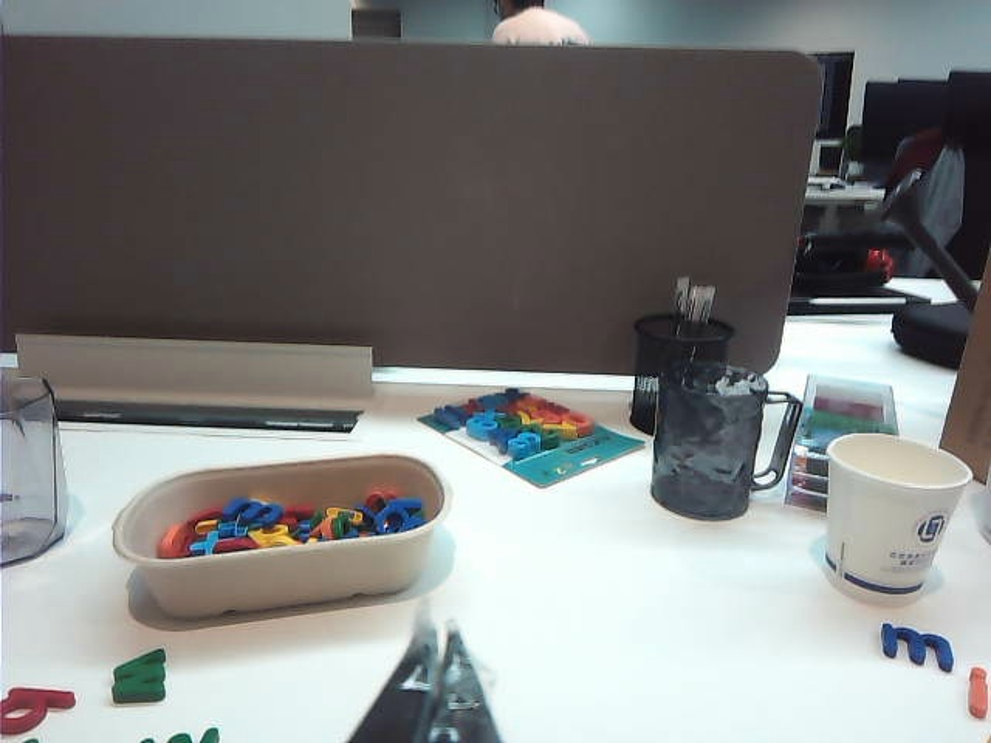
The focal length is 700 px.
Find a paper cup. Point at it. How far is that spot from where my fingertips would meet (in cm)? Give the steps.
Where the fingertips would meet: pixel (438, 643), depth: about 9.6 cm
Paper cup: pixel (891, 519), depth: about 39.7 cm
Forward = object depth - fingertip depth = 39.7 - 9.6 = 30.1 cm
Right of the fingertips: about 22.5 cm
Down from the fingertips: about 4.7 cm
Total distance = sqrt(forward^2 + right^2 + down^2) = sqrt(30.1^2 + 22.5^2 + 4.7^2) = 37.9 cm
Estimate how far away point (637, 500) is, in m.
0.535
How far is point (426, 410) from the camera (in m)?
0.698
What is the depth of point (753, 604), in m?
0.420
